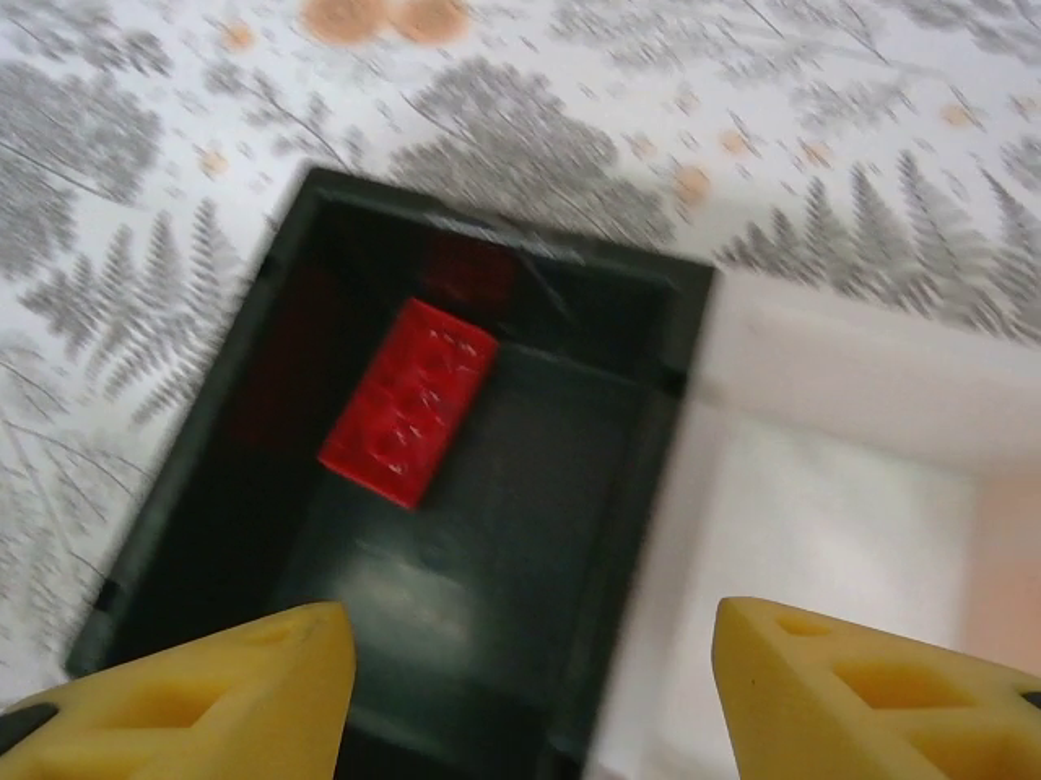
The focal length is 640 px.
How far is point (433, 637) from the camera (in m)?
0.218
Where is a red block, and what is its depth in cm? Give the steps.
Location: (392, 434)
Edges: (365, 485), (453, 317)
Apparent size = sqrt((453 - 365)^2 + (485 - 317)^2) = 190 px
Actual size ≈ 6.4 cm
Distance from the camera = focal length * actual size / apparent size = 640 * 6.4 / 190 = 21.6 cm
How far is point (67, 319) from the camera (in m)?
0.262
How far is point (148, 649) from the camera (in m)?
0.162
